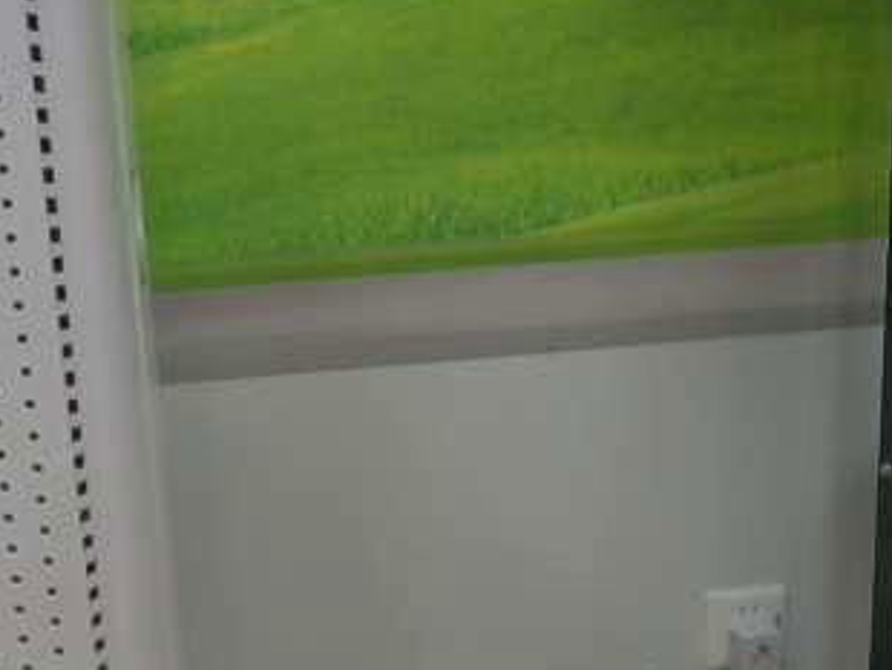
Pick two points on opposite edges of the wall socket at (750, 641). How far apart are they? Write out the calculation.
True size ≈ 7.6 cm
Opposite edges: (706, 641), (786, 641)
Size in pixels = 786 − 706 = 80 px
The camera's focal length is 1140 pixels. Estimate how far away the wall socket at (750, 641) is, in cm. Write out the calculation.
Distance = focal length × true size / size in pixels = 1140 × 7.6 / 80 = 108.3 cm
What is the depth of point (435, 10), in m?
1.001
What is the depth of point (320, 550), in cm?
109.8
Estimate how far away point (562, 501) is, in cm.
110.9
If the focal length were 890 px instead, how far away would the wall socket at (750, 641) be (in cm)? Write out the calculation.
Distance = focal length × true size / size in pixels = 890 × 7.6 / 80 = 84.5 cm
